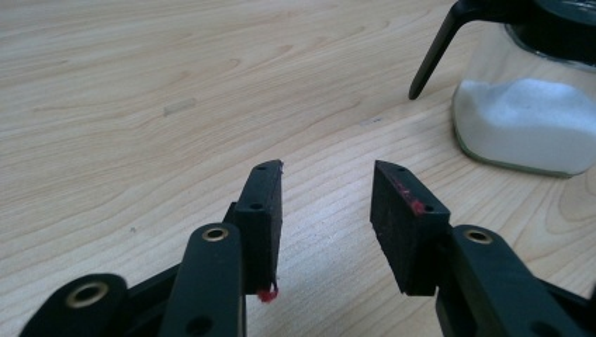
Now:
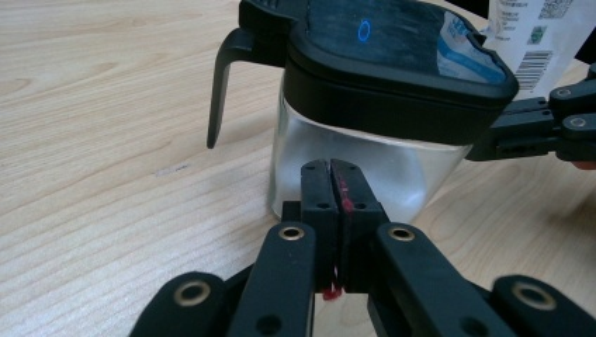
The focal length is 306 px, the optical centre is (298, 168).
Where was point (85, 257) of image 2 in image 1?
[336, 177]
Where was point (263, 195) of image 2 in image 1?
[450, 141]
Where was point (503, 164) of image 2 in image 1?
out of view
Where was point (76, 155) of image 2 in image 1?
[296, 110]
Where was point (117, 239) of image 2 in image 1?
[352, 166]
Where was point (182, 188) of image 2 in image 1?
[384, 134]
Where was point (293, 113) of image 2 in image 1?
[531, 55]
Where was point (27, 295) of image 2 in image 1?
[310, 197]
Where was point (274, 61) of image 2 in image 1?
[508, 17]
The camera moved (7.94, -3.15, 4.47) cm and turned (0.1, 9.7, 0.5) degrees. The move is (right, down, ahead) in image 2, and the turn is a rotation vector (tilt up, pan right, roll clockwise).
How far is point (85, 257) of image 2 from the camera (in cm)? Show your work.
In image 1: (336, 177)
Lens distortion: small
Corrected for the turn = (336, 177) rotated by (-0.1, -9.7, -0.5) degrees = (284, 177)
Disparity in x = 284 − 85 = 199 px
Pixels from centre = 284 − 298 = -14 px
Depth = (focal length × move right − pixels from centre × move ahead) ÷ disparity = (306 × 7.94 − (-14) × 4.47) ÷ 199 = (2429.64 − (-62.58)) ÷ 199 = 2492.22 ÷ 199 = 12.5 cm
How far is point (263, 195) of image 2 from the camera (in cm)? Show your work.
In image 1: (450, 141)
Lens distortion: small
Corrected for the turn = (450, 141) rotated by (-0.1, -9.7, -0.5) degrees = (390, 142)
Disparity in x = 390 − 263 = 127 px
Pixels from centre = 390 − 298 = 92 px
Depth = (focal length × move right − pixels from centre × move ahead) ÷ disparity = (306 × 7.94 − 92 × 4.47) ÷ 127 = (2429.64 − 411.24) ÷ 127 = 2018.4 ÷ 127 = 15.9 cm
